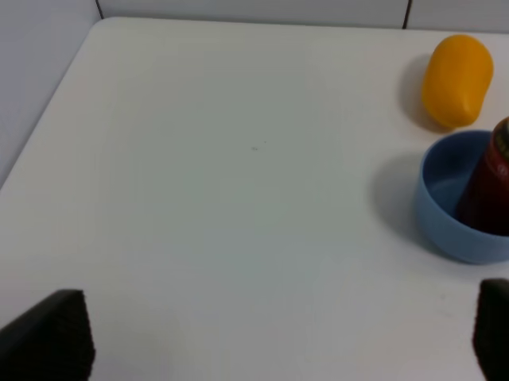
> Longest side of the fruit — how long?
101 mm
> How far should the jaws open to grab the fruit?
62 mm
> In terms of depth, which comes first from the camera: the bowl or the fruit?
the bowl
